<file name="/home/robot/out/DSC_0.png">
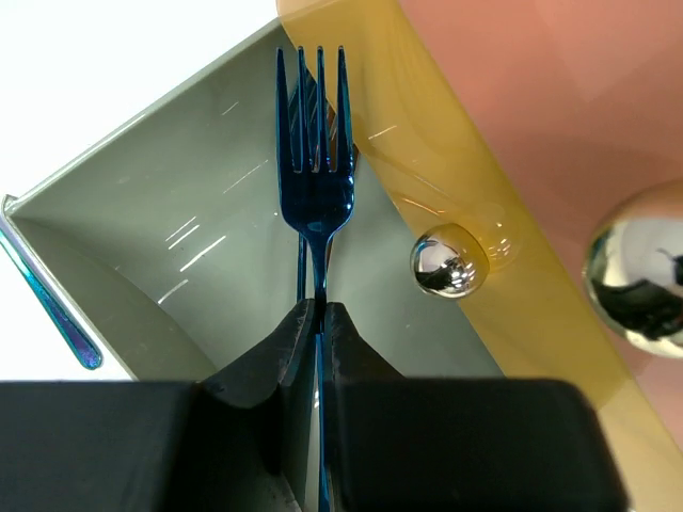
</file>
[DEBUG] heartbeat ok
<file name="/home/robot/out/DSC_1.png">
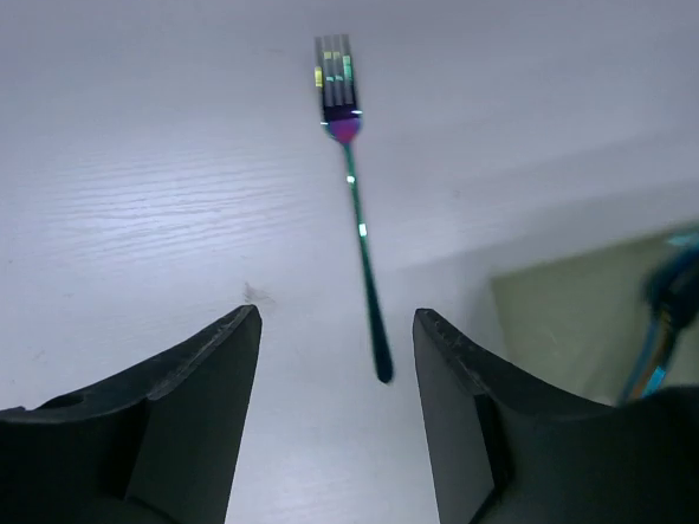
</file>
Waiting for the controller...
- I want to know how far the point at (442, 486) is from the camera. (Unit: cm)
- 10.5 centimeters.
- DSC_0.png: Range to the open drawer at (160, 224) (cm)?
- 23.4 centimeters.
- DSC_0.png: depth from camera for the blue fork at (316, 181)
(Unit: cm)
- 13.6 centimeters.
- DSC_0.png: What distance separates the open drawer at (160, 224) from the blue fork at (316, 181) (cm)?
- 13.5 centimeters.
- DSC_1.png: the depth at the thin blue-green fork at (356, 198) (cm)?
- 28.3 centimeters.
